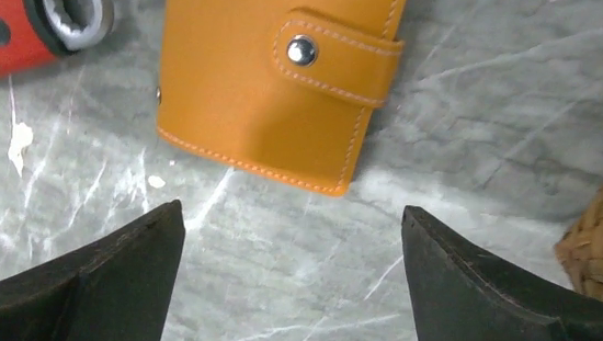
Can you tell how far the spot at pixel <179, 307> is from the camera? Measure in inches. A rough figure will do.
That's 10in.
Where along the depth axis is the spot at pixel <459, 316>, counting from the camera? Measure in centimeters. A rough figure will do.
I'd say 9cm.
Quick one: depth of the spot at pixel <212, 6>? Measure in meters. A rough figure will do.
Approximately 0.15m.
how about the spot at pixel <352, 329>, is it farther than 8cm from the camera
Yes
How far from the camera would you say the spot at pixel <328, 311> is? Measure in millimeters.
Around 212mm.
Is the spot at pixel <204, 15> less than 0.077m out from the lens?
No
